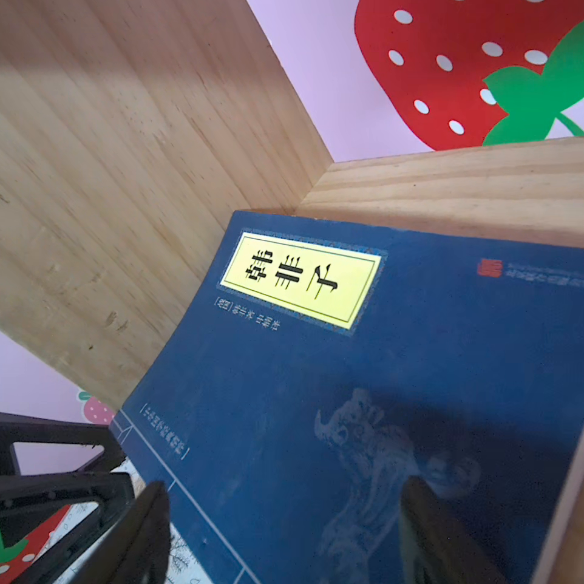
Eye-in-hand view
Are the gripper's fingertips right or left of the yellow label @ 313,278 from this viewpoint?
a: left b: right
a
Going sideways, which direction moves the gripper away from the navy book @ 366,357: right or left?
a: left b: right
a
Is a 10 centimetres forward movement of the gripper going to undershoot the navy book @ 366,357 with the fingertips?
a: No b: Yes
a
